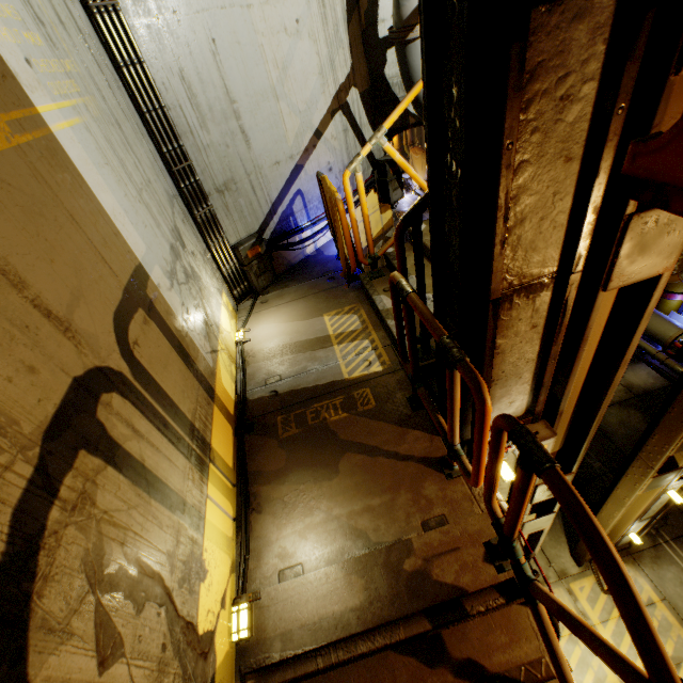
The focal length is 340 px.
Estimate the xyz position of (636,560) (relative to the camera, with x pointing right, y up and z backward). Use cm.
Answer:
(581, -431, -672)

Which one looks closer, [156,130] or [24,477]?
[24,477]

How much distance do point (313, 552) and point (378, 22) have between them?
7.40 meters

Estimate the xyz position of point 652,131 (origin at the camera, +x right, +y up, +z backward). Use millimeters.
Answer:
(1350, 910, -1481)

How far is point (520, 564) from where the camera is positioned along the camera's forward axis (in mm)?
2006

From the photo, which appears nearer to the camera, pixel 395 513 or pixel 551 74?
pixel 551 74

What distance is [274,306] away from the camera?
5.14 metres

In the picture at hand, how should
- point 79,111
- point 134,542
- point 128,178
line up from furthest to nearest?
point 128,178, point 79,111, point 134,542

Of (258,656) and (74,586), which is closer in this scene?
(74,586)

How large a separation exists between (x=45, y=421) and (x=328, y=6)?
21.0 ft

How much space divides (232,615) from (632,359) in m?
12.2

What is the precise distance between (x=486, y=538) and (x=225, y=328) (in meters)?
3.59

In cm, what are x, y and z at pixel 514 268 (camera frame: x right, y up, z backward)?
(95, 40, -187)

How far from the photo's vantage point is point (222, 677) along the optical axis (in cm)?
202

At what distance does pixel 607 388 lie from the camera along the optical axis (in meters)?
2.77

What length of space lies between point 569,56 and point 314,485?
3029 mm

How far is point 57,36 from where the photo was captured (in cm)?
253

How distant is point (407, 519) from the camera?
2561mm

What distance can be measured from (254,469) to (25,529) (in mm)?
2055

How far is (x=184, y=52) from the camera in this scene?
12.7ft

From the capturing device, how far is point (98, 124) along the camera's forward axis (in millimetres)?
2736

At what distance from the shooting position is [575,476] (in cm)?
807

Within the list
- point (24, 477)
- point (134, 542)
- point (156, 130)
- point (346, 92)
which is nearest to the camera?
point (24, 477)
